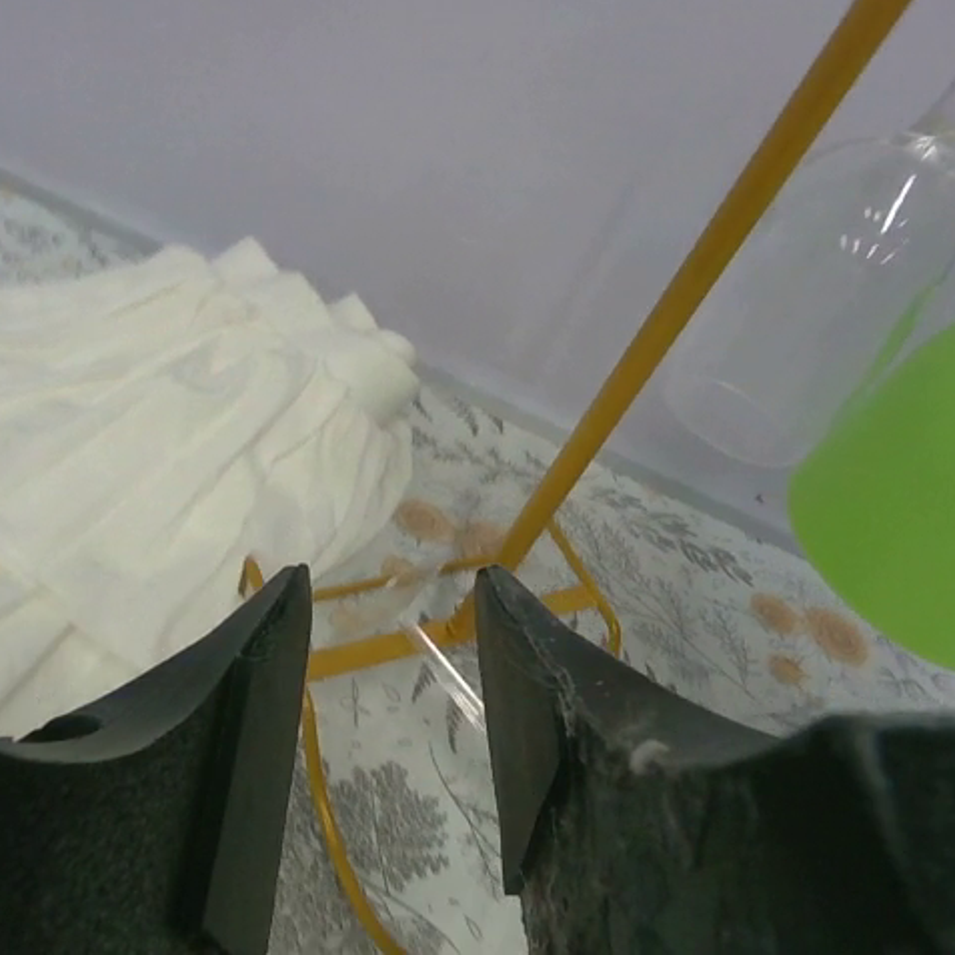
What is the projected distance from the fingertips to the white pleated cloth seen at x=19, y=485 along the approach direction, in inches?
4.4
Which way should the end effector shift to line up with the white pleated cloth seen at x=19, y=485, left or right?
left
